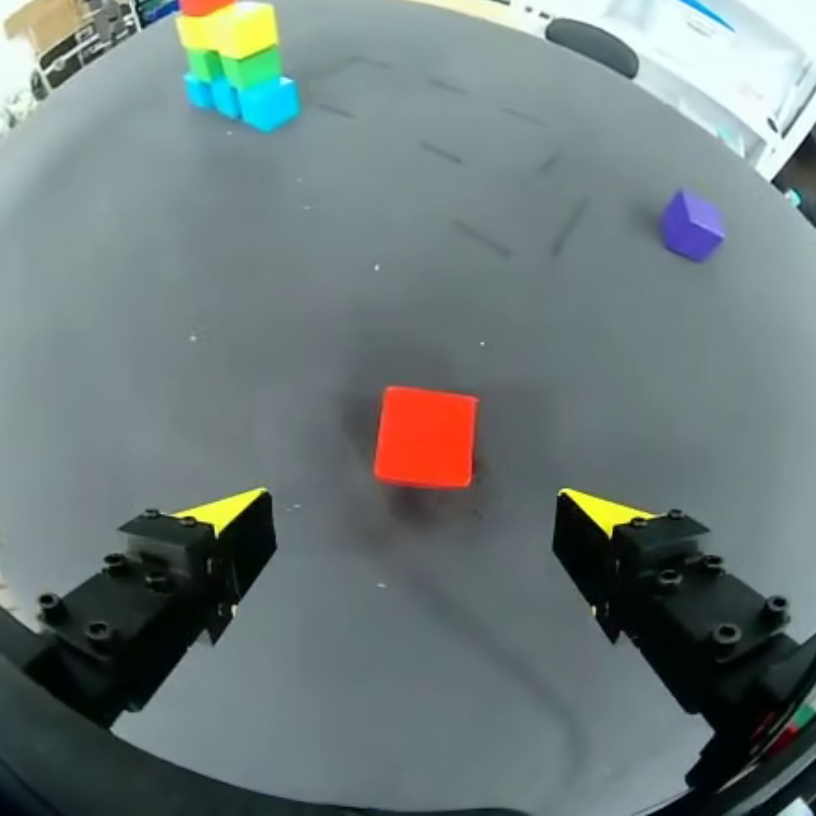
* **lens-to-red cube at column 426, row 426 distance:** 4.7 inches
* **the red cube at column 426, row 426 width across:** 1.2 inches
